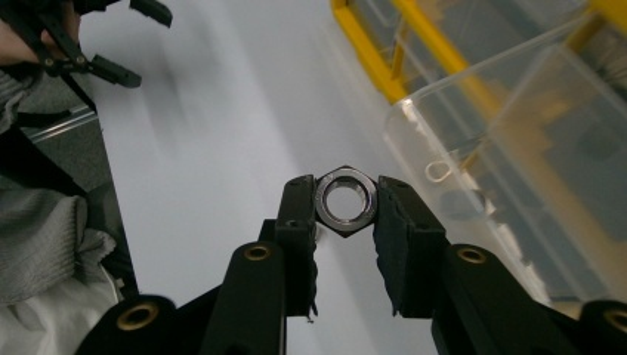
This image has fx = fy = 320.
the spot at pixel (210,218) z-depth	329mm
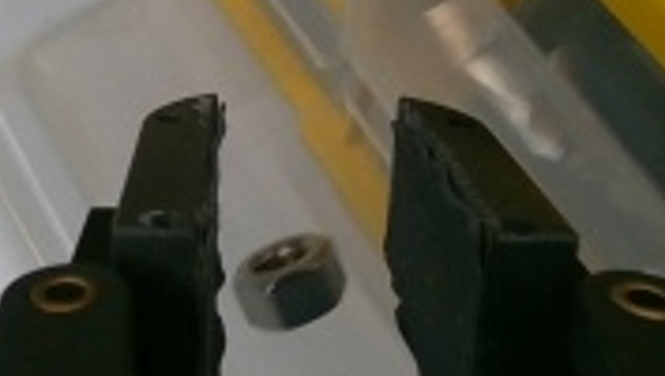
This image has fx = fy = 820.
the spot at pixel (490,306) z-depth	73mm
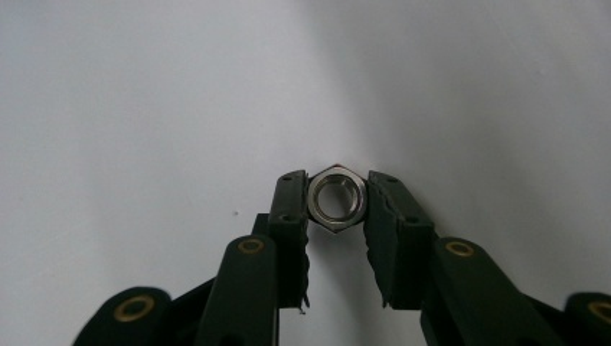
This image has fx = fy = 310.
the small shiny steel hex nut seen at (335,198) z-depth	103mm
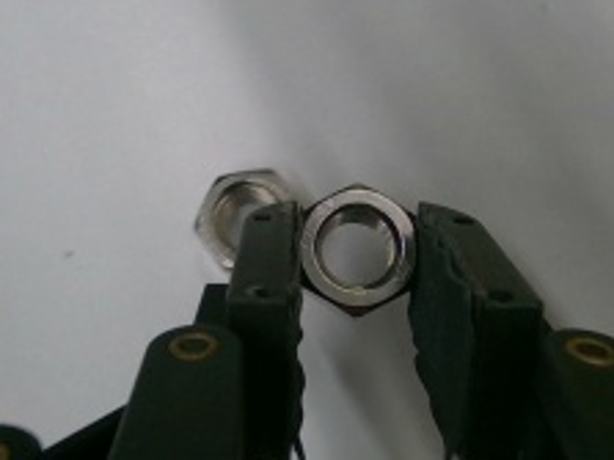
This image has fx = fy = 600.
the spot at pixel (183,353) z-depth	68mm
